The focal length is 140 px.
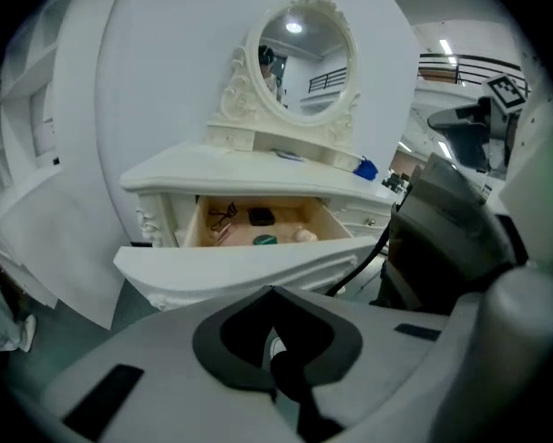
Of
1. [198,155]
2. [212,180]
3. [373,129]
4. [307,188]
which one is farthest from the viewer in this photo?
[373,129]

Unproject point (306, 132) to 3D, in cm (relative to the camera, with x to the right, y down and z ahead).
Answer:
(14.4, -41.9, 57.8)

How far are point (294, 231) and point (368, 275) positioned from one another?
3.259 feet

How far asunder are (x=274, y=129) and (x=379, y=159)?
79.9 cm

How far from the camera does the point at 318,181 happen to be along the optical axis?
340mm

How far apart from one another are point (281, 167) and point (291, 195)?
0.440 feet

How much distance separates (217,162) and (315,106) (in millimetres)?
577

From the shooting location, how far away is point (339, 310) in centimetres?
6.7

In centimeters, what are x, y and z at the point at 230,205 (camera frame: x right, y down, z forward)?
(-13.0, -4.6, 38.1)

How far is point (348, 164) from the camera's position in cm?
61.1

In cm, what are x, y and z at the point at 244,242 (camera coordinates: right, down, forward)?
(-7.3, 4.7, 30.9)

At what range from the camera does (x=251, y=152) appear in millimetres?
473

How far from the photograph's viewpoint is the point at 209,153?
36.4 centimetres

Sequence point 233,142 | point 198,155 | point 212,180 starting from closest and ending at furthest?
1. point 212,180
2. point 198,155
3. point 233,142

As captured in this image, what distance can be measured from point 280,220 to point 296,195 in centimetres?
11.8

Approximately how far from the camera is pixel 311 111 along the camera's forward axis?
546mm

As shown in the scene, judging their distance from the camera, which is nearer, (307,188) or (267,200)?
(307,188)

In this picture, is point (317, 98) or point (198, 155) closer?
point (198, 155)

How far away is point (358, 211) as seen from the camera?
0.42 metres

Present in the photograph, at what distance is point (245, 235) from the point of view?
1.065ft

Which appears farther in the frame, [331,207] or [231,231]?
[331,207]

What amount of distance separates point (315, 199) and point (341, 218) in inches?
4.32

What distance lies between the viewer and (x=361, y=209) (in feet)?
1.35
